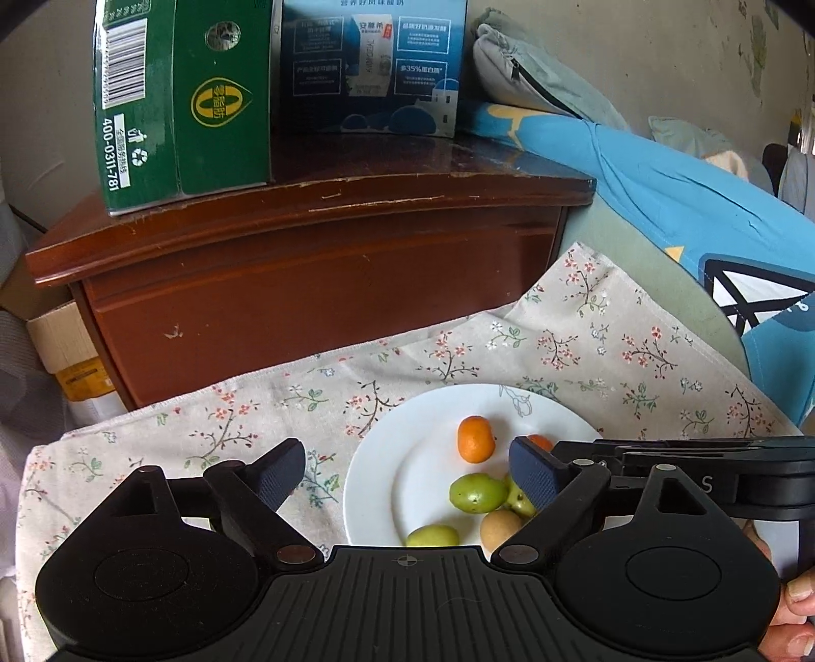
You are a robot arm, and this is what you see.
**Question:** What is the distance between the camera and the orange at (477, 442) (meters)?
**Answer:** Around 0.255 meters.

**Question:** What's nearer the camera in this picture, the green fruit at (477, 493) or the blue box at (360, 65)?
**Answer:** The green fruit sits closer.

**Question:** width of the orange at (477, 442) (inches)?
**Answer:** roughly 1.0 inches

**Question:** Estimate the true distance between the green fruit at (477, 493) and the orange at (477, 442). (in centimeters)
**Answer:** About 4.2 centimeters.

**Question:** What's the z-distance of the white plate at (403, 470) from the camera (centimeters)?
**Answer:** Around 25.5 centimeters.

